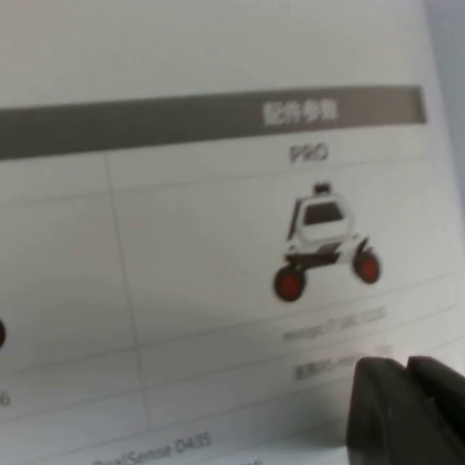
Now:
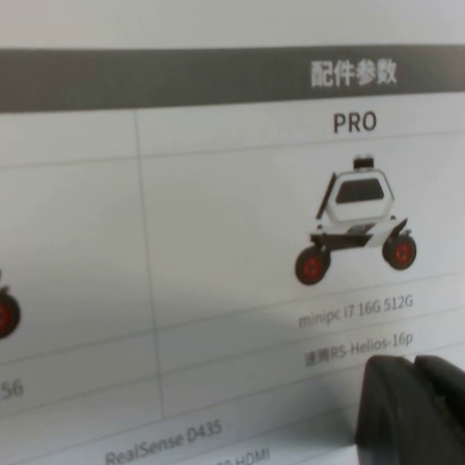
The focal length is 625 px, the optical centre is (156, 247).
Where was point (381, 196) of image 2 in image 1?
[342, 217]
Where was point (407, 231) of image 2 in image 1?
[369, 248]
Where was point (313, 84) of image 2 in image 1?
[267, 122]
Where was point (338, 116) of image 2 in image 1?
[294, 149]
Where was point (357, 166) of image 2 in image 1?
[317, 191]
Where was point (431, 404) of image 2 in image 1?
on the gripper
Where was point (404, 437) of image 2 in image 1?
on the gripper
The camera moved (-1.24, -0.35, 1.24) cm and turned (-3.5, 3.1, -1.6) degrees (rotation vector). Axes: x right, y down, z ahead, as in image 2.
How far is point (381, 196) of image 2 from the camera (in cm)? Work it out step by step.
In image 1: (342, 217)
Lens distortion: small
Corrected for the turn = (342, 217) rotated by (3.5, -3.1, 1.6) degrees = (308, 184)
Disparity in x = 308 - 381 = -73 px
Pixels from centre = 308 - 156 = 152 px
Depth = (focal length · move right - pixels from centre · move ahead) / disparity = (625 · (-1.24) - 152 · 1.24) / (-73) = (-775 - 188.48) / (-73) = -963.48 / (-73) = 13.2 cm
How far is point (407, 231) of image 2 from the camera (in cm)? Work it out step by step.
In image 1: (369, 248)
Lens distortion: small
Corrected for the turn = (369, 248) rotated by (3.5, -3.1, 1.6) degrees = (333, 215)
Disparity in x = 333 - 407 = -74 px
Pixels from centre = 333 - 156 = 177 px
Depth = (focal length · move right - pixels from centre · move ahead) / disparity = (625 · (-1.24) - 177 · 1.24) / (-74) = (-775 - 219.48) / (-74) = -994.48 / (-74) = 13.4 cm
